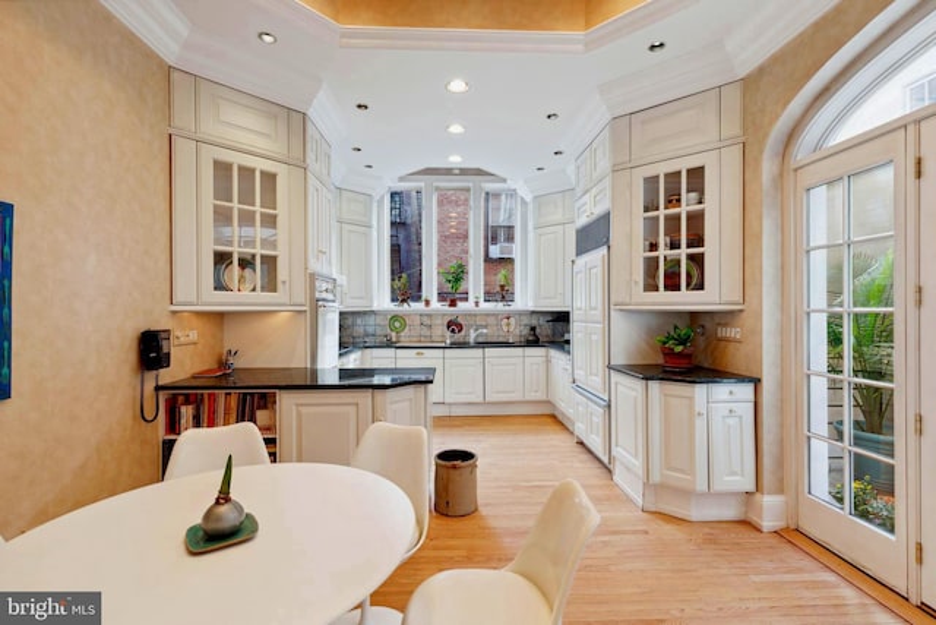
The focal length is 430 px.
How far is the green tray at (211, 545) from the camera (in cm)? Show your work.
Opposite edges: (184, 542), (258, 526)
True span across the view ≈ 20.9 cm
Apparent span = √((258 − 184)² + (542 − 526)²) = 76 px
Depth = focal length × true span / apparent span = 430 × 20.9 / 76 = 118.2 cm
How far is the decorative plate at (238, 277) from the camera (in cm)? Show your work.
Opposite edges: (213, 276), (257, 276)
True span across the view ≈ 29.7 cm
Apparent span = 257 − 213 = 44 px
Depth = focal length × true span / apparent span = 430 × 29.7 / 44 = 290.2 cm
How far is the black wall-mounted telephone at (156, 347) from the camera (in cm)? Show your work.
Opposite edges: (154, 329), (154, 371)
True span across the view ≈ 23.9 cm
Apparent span = 371 − 329 = 42 px
Depth = focal length × true span / apparent span = 430 × 23.9 / 42 = 244.7 cm
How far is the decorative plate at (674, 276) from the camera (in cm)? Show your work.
Opposite edges: (663, 274), (702, 274)
True span across the view ≈ 27.7 cm
Apparent span = 702 − 663 = 39 px
Depth = focal length × true span / apparent span = 430 × 27.7 / 39 = 305.4 cm
